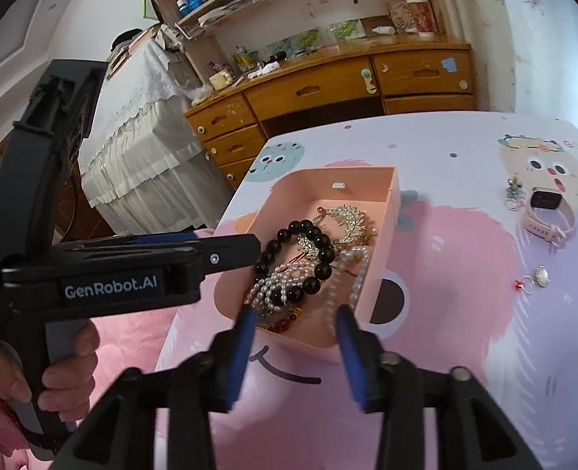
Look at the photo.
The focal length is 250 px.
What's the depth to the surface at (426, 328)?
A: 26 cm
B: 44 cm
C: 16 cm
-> C: 16 cm
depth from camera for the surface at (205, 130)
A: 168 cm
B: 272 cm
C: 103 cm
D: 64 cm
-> C: 103 cm
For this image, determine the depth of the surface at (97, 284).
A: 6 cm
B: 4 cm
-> A: 6 cm
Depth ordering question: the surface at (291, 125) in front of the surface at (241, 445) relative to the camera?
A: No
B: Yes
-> A: No
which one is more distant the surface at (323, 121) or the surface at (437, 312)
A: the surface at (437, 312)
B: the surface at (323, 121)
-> B: the surface at (323, 121)
